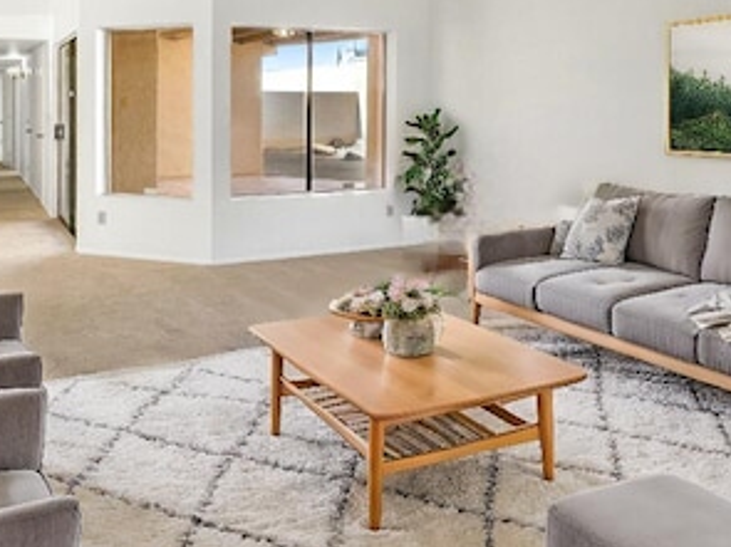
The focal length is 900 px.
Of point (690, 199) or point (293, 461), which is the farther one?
point (690, 199)

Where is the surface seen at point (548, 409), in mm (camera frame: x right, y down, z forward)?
(660, 501, 3341)

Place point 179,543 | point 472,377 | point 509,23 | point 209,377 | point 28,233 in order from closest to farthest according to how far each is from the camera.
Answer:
point 179,543 → point 472,377 → point 209,377 → point 509,23 → point 28,233

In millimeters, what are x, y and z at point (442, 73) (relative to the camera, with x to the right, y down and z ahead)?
(668, -1792, 8391)

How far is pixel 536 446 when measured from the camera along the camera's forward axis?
145 inches

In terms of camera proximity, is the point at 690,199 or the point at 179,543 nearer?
the point at 179,543

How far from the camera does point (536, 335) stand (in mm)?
5479

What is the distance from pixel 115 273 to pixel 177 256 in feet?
2.36

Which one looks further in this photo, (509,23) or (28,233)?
(28,233)

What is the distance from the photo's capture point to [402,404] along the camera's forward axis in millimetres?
3010

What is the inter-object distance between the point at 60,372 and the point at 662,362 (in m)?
2.97

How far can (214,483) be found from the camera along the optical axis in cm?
320

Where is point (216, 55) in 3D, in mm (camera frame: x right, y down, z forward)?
(-1252, -1806, 7585)

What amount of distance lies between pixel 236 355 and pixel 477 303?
153 cm

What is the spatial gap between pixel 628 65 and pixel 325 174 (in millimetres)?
3104

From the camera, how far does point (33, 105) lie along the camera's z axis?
1307cm

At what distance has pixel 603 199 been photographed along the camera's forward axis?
19.4 ft

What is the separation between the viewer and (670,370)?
14.6ft

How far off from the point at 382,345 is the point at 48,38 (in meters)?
8.98

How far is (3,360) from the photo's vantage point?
9.46 feet

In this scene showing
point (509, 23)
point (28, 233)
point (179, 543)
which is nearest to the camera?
point (179, 543)

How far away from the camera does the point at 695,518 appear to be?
220 centimetres

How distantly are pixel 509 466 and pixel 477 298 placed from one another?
2.18 metres
